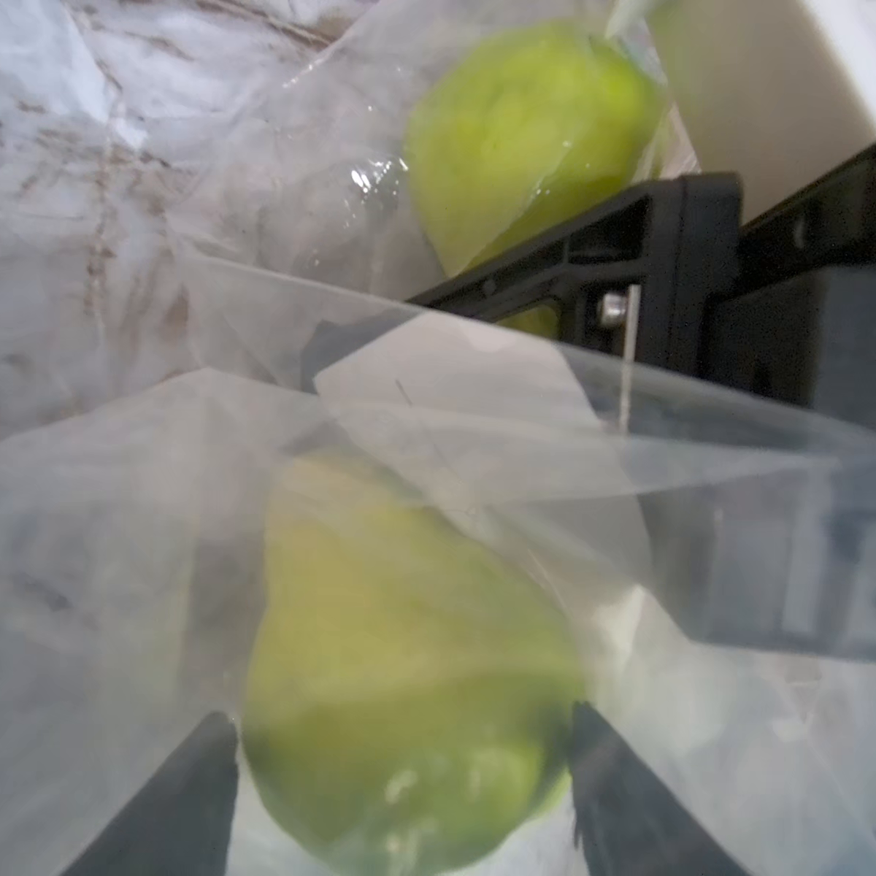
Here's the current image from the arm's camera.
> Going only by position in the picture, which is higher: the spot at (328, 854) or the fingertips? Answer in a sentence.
The fingertips are higher in the picture.
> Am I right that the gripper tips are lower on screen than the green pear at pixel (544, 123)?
Yes.
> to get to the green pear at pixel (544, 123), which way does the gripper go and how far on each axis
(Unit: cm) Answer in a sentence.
Reaching the green pear at pixel (544, 123) means the fingers travel 3.1 cm to the right, 10.0 cm up and 6.4 cm forward.
